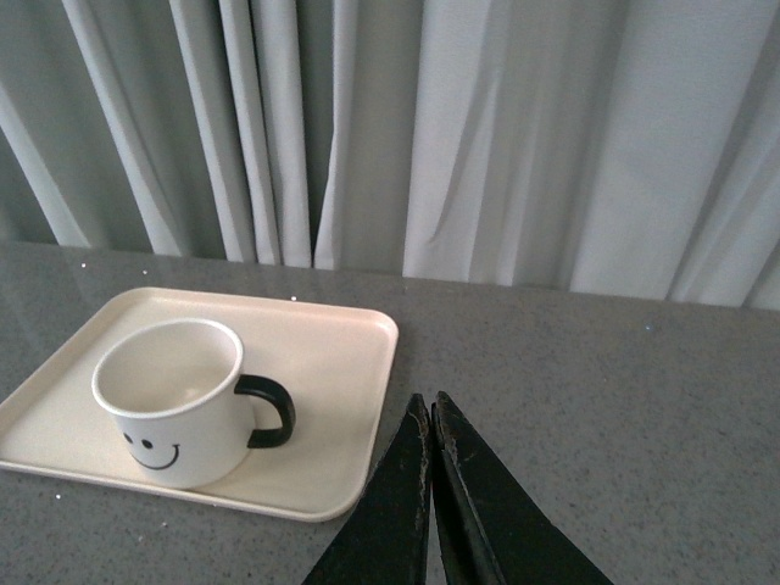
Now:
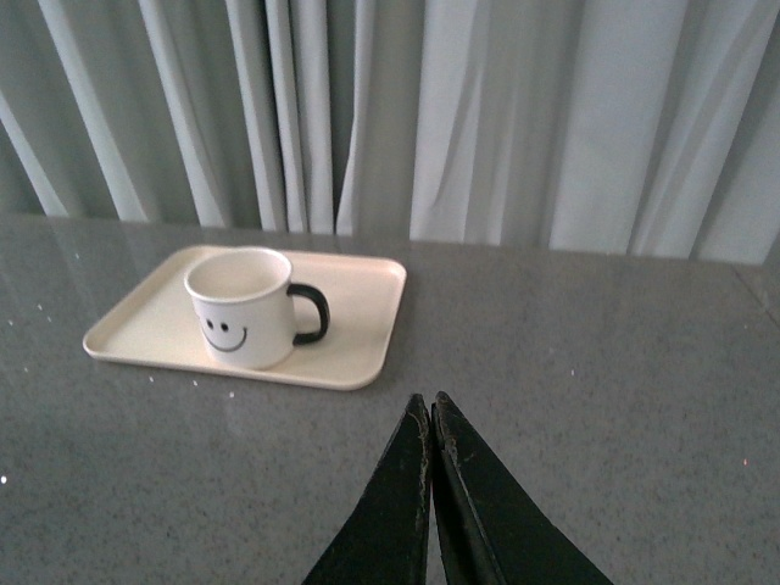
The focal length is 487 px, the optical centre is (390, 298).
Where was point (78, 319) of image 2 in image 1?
out of view
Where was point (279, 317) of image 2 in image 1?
[225, 422]
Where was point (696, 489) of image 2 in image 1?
out of view
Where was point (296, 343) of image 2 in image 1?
[252, 444]
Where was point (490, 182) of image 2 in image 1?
[503, 212]
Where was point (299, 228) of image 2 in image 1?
[269, 260]
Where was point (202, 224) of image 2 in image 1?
[156, 252]
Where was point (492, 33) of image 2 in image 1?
[513, 29]
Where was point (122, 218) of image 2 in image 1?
[60, 243]
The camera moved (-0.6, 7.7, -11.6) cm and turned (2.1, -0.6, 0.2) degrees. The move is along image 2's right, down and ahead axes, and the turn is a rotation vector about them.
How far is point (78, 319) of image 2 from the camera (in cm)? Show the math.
In image 1: out of view, so can't triangulate
Estimated depth ≈ 52.7 cm
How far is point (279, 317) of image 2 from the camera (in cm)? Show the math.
In image 1: (225, 422)
Lens distortion: small
Corrected for the turn = (225, 422) rotated by (-2.1, 0.6, -0.2) degrees = (229, 441)
Parallax in y = 441 − 317 = 124 px
Pixels from centre = 441 − 298 = 143 px
Depth = (focal length × move down − pixels from centre × move ahead) / parallax = (487 × 7.7 − 143 × (-11.6)) / 124 = (3749.9 − (-1658.8)) / 124 = 5408.7 / 124 = 43.6 cm
